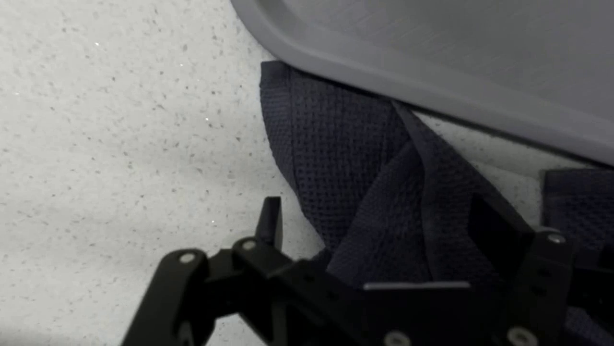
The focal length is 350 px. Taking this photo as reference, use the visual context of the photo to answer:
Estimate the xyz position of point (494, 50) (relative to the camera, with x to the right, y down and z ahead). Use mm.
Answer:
(97, -62, 183)

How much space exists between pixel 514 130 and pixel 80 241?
27.9 centimetres

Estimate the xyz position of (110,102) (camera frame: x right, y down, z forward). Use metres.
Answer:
(-0.114, -0.038, 0.200)

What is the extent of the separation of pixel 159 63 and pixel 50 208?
127 millimetres

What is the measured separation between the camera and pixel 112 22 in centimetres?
18.3

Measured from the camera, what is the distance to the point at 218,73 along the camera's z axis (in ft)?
0.63

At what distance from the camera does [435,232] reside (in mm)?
212

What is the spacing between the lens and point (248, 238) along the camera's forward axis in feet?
0.39

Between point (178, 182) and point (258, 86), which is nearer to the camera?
point (258, 86)

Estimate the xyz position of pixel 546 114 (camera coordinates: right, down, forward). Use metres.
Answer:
(0.127, -0.029, 0.189)

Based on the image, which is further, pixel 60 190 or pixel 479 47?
pixel 60 190

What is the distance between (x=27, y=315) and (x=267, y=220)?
0.26 metres

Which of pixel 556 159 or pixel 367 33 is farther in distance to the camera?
pixel 556 159

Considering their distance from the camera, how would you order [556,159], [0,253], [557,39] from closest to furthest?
[557,39]
[556,159]
[0,253]

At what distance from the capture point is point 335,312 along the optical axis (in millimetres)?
79

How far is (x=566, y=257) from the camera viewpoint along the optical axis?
0.10 m

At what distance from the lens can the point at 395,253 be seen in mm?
210

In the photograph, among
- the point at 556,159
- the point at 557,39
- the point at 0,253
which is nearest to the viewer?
the point at 557,39

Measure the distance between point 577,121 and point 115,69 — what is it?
0.26m

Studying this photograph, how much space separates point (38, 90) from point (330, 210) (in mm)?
180

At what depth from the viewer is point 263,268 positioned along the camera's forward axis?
101 mm

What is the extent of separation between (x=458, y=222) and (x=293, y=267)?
148mm

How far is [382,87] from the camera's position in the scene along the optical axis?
17.8cm
